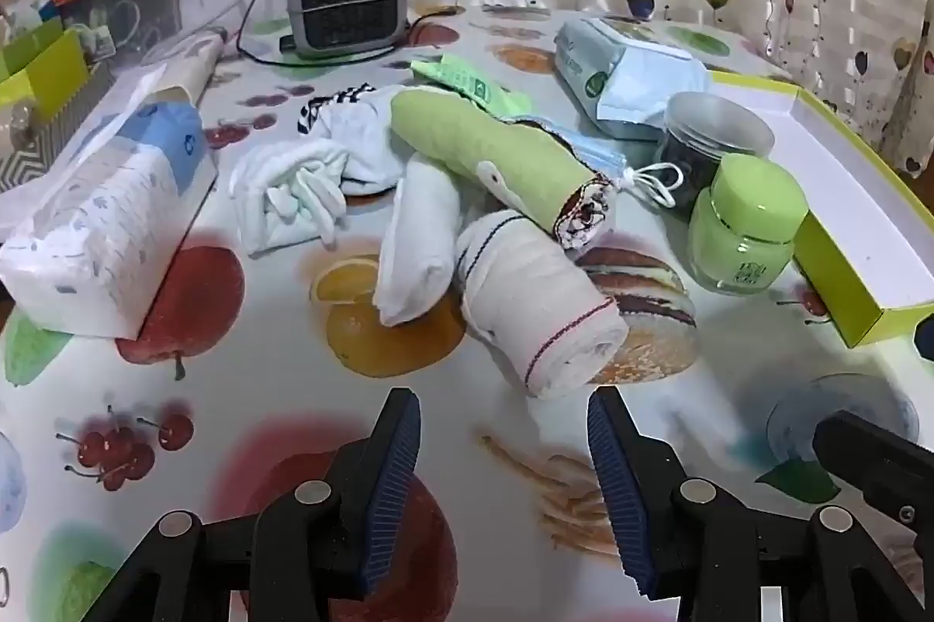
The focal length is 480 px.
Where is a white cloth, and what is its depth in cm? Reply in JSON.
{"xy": [530, 300], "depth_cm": 17.3}
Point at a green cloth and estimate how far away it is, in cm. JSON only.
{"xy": [521, 164], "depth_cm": 19.4}
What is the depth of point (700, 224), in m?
0.23
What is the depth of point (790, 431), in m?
0.18
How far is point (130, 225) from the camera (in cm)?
18.3
